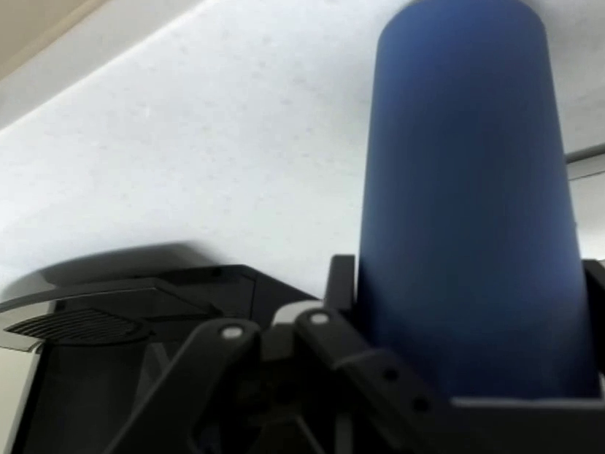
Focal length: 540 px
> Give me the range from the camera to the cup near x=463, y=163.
About 13.1 cm.
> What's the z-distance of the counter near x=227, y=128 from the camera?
About 25.0 cm.
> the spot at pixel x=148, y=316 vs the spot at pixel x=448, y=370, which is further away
The spot at pixel x=148, y=316.
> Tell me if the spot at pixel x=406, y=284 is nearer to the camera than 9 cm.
No.
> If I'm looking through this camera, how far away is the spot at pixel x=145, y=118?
About 25.0 cm.
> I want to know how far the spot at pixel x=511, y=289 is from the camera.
About 11.7 cm.
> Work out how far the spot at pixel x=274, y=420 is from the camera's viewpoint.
About 11.9 cm.
